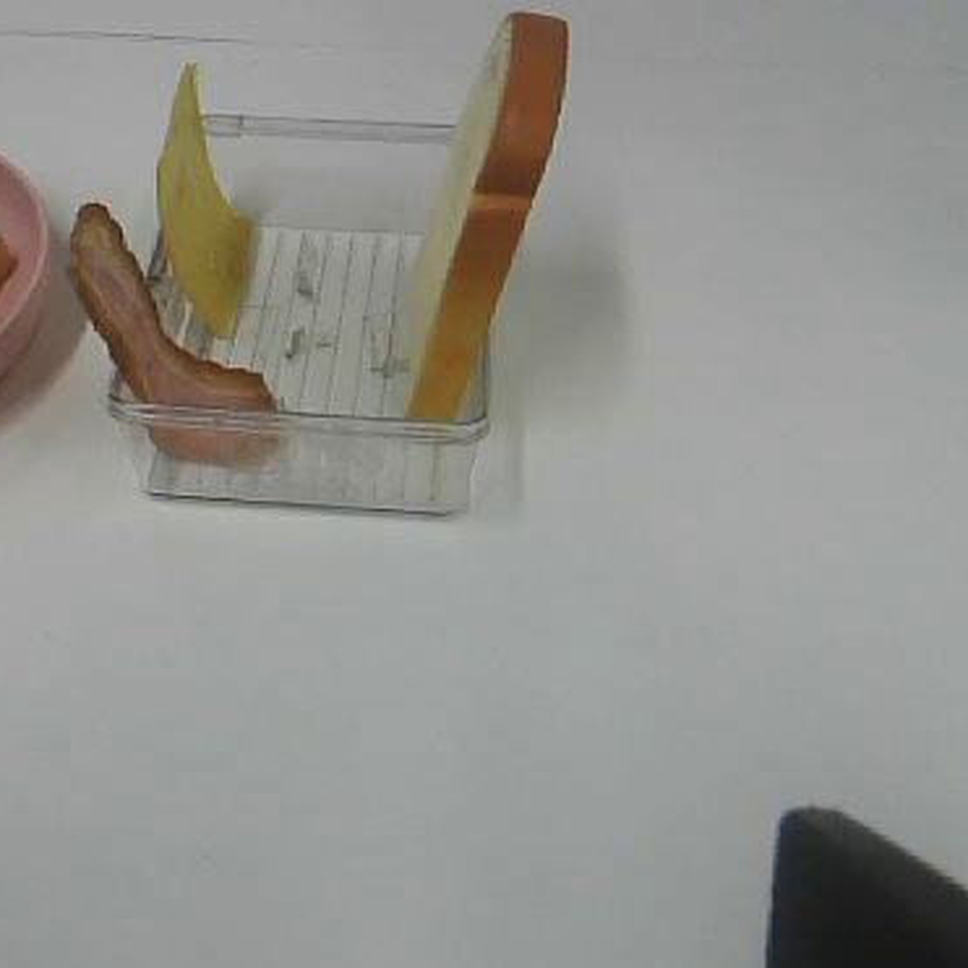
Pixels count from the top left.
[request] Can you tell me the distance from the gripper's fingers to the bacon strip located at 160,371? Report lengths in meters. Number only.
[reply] 0.359
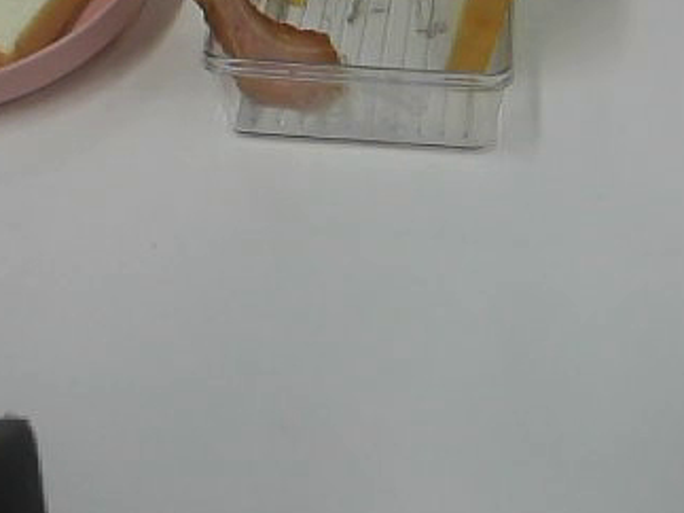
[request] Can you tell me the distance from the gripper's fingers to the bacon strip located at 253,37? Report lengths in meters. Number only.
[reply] 0.359
